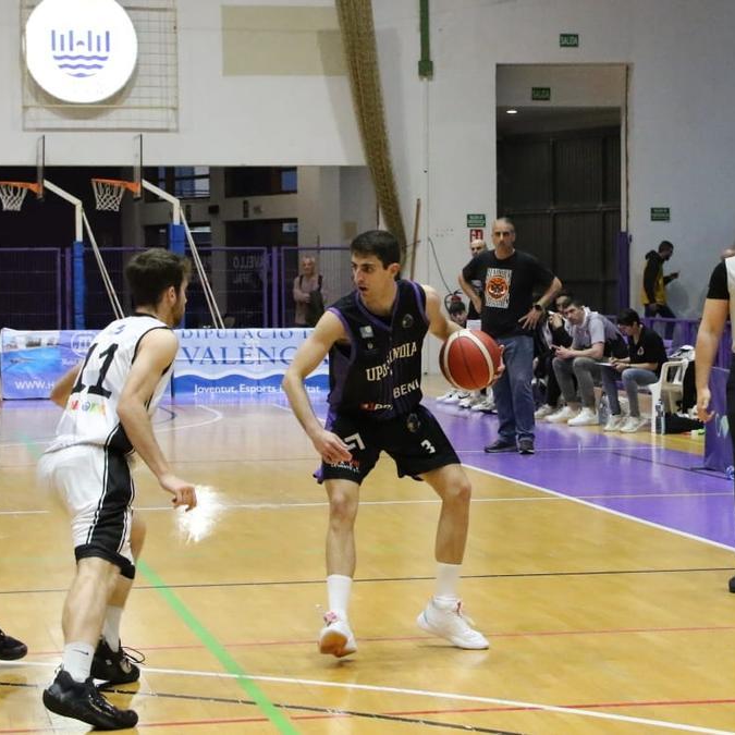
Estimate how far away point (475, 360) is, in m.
6.652
